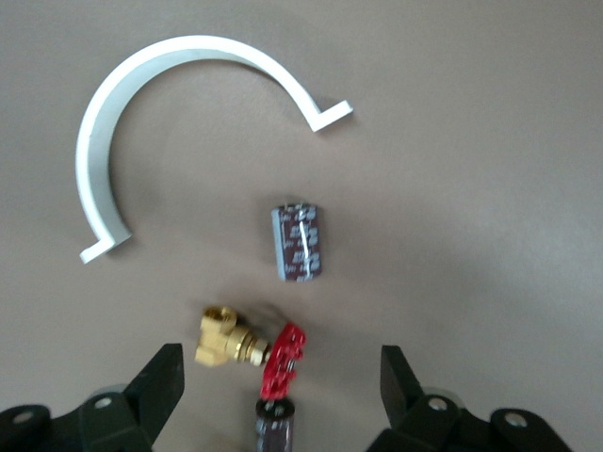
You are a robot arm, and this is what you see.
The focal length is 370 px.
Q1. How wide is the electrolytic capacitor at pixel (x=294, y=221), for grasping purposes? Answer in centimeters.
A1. About 2.8 centimeters across.

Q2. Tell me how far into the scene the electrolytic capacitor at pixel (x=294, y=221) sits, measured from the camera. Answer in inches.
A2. About 9.0 inches.

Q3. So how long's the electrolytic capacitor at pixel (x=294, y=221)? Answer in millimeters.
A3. About 48 millimeters, I think.

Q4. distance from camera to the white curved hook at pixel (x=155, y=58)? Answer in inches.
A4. It's about 8.5 inches away.

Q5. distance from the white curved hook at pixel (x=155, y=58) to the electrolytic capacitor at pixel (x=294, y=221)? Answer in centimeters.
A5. About 12.8 centimeters apart.

